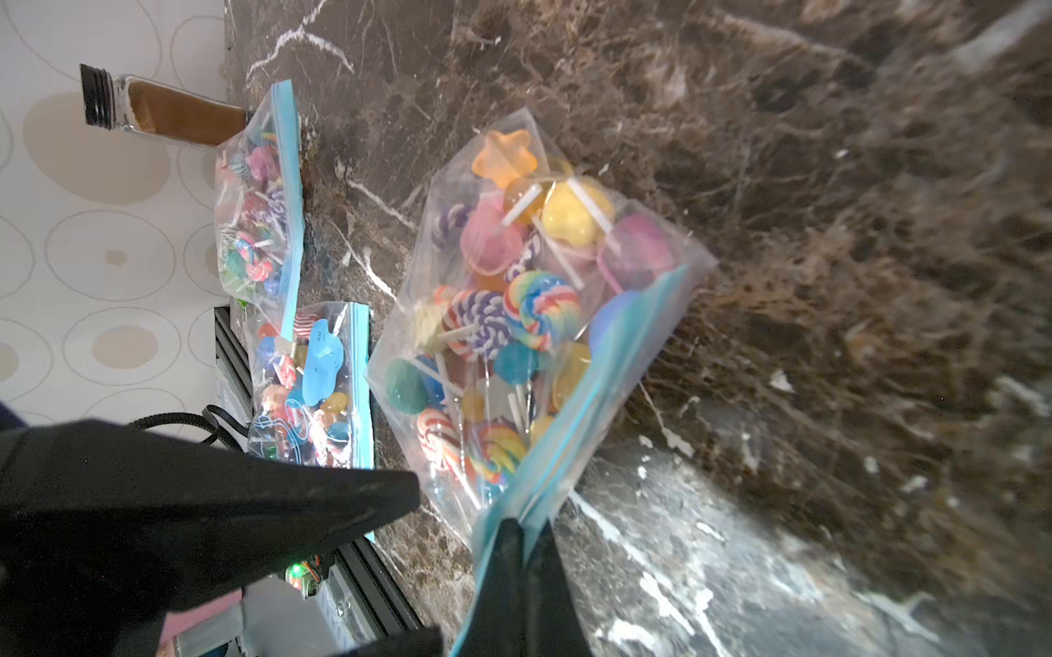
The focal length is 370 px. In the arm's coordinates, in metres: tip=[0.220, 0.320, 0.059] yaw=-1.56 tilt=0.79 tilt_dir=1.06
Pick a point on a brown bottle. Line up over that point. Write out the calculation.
Brown bottle: at (165, 111)
Spot straight below the gripper: (615, 467)
Error right in the image ≈ -0.391 m
Error up in the image ≈ 0.195 m
Image right, in the arm's axes = (cos(yaw), sin(yaw)) = (cos(-1.56), sin(-1.56)) = (0.011, -1.000)
Image up, in the arm's axes = (-sin(yaw), cos(yaw)) = (1.000, 0.011)
Move = error right × image right + error up × image up = -0.391 × (0.011, -1.000) + 0.195 × (1.000, 0.011) = (0.191, 0.393) m
Target = tip + move = (0.220, 0.320) + (0.191, 0.393) = (0.411, 0.713) m
Length of the move = √(0.191² + 0.393²) = 0.437 m
Lined up before moving (within 0.02 m)? 0.437 ≥ 0.02, so no
